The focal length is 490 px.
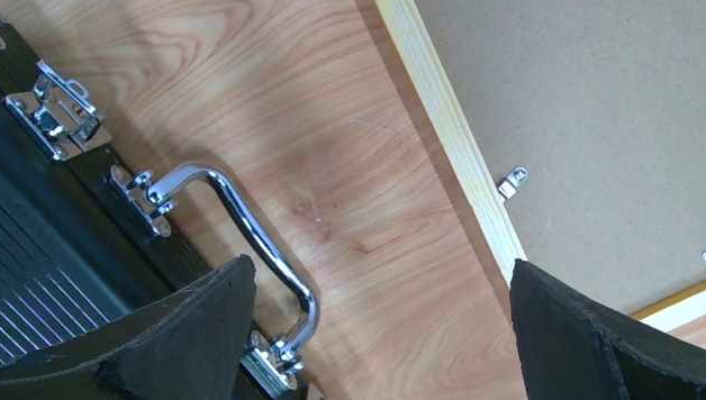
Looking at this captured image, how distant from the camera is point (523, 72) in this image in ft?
0.741

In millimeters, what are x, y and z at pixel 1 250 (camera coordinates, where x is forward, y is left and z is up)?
(181, 126, -18)

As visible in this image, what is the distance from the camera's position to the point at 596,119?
0.232 metres

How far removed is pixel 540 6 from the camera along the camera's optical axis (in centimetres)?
21.8

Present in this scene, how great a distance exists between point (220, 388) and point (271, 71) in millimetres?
151

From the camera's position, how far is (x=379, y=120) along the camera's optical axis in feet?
0.763

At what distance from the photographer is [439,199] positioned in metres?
0.243

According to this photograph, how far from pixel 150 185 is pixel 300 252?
3.10 inches

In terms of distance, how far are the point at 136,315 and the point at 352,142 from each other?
0.152 meters

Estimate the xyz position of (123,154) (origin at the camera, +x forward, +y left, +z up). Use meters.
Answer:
(0.237, 0.108, 0.021)

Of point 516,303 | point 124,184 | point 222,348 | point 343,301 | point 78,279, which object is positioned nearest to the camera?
point 222,348

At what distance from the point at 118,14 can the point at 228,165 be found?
0.262 feet

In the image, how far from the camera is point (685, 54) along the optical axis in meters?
0.223

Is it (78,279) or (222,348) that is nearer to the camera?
(222,348)

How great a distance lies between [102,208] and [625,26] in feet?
0.790

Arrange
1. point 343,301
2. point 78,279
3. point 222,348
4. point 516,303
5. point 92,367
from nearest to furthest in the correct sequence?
point 92,367 < point 222,348 < point 516,303 < point 78,279 < point 343,301

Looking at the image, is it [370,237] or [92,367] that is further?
[370,237]

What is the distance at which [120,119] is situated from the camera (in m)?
0.233

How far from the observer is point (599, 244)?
0.820 ft

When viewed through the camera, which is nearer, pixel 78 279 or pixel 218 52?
pixel 78 279

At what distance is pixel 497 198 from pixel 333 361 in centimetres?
12.7

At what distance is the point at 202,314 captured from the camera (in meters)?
0.106

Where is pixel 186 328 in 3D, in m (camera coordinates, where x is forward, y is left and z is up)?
(0.097, 0.033, -0.025)
